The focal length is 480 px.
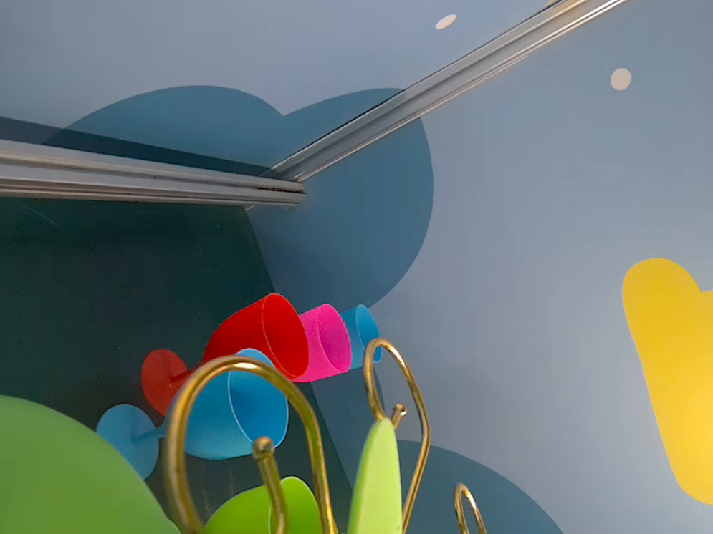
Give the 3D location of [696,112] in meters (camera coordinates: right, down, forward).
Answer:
(0.439, -0.182, 0.670)

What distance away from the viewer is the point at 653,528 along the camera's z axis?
73.3 centimetres

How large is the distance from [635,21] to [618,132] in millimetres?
128

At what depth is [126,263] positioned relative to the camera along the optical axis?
53.8cm

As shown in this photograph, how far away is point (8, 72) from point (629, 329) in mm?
775

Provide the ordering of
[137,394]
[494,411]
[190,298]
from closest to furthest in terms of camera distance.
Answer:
[137,394]
[190,298]
[494,411]

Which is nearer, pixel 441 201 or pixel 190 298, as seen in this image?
pixel 190 298

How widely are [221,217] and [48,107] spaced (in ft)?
1.131

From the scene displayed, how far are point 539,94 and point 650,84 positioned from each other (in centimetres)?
13.6

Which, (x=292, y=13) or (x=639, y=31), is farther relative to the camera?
(x=639, y=31)

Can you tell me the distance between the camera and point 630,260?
70.9cm

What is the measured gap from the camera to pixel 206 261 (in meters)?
0.674

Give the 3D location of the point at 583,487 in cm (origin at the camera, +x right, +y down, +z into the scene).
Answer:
(36.4, 33.3, 75.9)

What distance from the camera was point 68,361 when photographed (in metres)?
0.430

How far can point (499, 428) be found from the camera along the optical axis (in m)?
0.791

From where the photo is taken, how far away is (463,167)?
0.766 meters

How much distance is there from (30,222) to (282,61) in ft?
0.929

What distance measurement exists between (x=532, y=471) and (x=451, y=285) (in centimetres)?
31.5

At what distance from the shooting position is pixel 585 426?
750 millimetres

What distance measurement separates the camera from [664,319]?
70.4 centimetres

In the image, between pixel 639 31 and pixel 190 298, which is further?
pixel 639 31

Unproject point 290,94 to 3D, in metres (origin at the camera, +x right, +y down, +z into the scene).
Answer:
(-0.081, -0.188, 0.598)

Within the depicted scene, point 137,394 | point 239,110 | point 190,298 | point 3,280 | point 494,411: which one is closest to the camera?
point 3,280
